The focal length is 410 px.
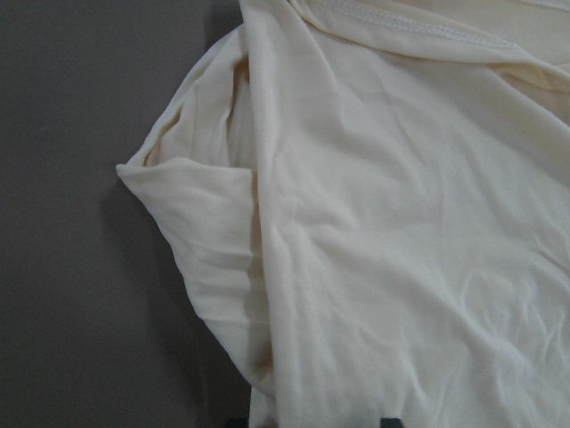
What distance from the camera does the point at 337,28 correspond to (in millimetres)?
229

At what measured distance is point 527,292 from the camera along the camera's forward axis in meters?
0.220

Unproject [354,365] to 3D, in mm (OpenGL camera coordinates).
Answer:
(29, -62, -172)

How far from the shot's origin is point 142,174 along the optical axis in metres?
0.176

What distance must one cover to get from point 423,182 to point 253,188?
3.82 inches

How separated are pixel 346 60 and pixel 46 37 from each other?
14.9 centimetres

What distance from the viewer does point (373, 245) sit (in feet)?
0.647

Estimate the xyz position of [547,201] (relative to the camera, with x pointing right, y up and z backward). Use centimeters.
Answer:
(15.3, 0.9, -24.1)

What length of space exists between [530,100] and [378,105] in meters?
0.107

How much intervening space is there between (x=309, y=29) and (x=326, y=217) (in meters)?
0.107

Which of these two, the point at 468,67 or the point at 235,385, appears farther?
the point at 468,67

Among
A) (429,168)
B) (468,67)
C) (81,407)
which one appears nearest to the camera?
(81,407)

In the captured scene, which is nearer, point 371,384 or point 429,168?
point 371,384

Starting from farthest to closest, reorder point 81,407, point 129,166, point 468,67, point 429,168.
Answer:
point 468,67 → point 429,168 → point 129,166 → point 81,407

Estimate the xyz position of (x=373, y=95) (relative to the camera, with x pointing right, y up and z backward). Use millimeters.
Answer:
(49, 66, -228)

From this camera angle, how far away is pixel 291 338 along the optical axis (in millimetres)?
163

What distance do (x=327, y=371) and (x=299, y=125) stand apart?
11.6 centimetres

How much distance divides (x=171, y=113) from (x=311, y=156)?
7.0 cm

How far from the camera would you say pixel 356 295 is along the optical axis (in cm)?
18.5

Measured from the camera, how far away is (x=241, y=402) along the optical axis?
17.5cm

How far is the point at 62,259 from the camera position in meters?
0.170

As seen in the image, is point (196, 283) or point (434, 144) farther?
point (434, 144)

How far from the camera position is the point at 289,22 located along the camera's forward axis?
21.9 centimetres
